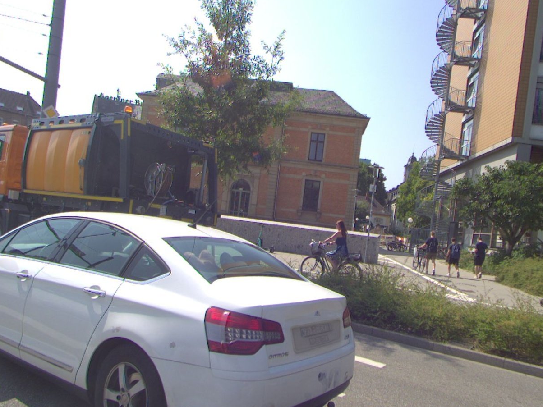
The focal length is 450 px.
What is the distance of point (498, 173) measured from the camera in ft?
79.9

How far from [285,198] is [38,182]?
3094cm

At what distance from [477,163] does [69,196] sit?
3095 cm

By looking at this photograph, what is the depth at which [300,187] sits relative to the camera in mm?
39379

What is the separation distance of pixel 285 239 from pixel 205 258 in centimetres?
1784

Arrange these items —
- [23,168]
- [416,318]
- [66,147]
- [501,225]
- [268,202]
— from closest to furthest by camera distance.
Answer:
[416,318] → [66,147] → [23,168] → [501,225] → [268,202]

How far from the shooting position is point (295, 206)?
39.3 m

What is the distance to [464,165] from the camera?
3566 cm

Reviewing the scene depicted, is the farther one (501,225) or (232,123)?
(501,225)

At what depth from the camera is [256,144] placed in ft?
31.0

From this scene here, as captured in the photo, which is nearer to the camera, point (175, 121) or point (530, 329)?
point (530, 329)

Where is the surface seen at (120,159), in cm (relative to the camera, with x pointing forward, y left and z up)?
(850, 282, 78)

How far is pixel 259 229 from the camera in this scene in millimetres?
21385

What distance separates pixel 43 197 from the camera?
29.3ft

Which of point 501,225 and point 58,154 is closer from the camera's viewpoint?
point 58,154

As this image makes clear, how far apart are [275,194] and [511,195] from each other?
20.4m

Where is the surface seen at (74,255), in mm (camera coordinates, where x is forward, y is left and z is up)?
(3555, 1551, -400)

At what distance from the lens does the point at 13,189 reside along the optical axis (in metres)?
10.1

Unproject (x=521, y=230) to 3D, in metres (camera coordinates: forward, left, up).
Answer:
(24.58, -14.14, -1.48)

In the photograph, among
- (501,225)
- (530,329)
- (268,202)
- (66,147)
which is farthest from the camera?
(268,202)

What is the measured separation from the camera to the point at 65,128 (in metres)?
8.76

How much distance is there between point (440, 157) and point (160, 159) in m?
30.3

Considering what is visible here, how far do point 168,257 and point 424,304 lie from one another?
5.67m
